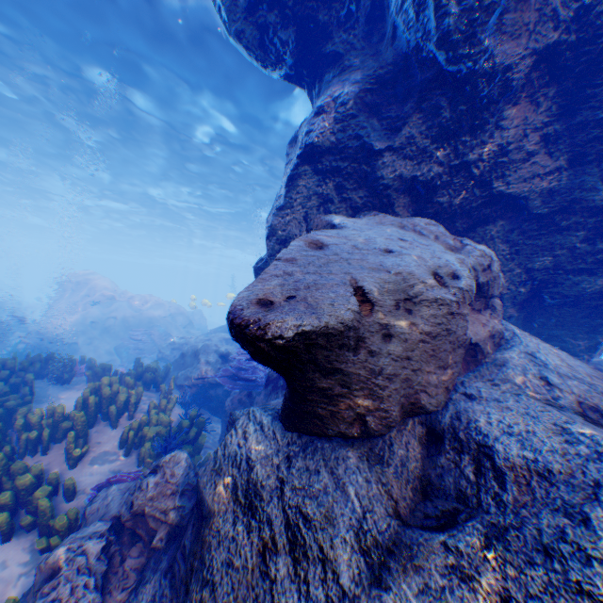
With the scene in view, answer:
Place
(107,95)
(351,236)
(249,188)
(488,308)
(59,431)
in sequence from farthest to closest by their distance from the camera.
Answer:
(249,188)
(107,95)
(59,431)
(488,308)
(351,236)

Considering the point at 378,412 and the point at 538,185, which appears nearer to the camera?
the point at 378,412

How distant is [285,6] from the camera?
435cm

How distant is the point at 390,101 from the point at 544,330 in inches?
189

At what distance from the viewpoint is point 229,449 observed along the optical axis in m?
2.52

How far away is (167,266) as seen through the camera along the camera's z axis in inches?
2965

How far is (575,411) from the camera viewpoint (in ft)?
8.61

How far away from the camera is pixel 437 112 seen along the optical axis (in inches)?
150

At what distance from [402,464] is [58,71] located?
17.7 metres

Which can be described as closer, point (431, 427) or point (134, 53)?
point (431, 427)

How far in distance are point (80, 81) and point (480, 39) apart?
51.8 ft

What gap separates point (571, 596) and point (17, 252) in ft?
354

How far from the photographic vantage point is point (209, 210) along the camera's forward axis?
2783 centimetres

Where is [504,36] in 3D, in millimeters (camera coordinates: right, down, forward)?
(2202, -2876, 3270)

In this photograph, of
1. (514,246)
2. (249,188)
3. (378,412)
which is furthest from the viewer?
(249,188)

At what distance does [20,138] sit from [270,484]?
25193mm

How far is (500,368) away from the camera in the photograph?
337cm

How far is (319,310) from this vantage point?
195 cm

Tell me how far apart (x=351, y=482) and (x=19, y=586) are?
436 cm

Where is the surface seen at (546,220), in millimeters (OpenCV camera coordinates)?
(3587, -1191, 4406)

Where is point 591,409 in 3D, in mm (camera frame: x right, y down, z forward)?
(2603, 969, 2709)

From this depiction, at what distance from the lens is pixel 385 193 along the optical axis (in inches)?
173

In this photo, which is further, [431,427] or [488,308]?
[488,308]
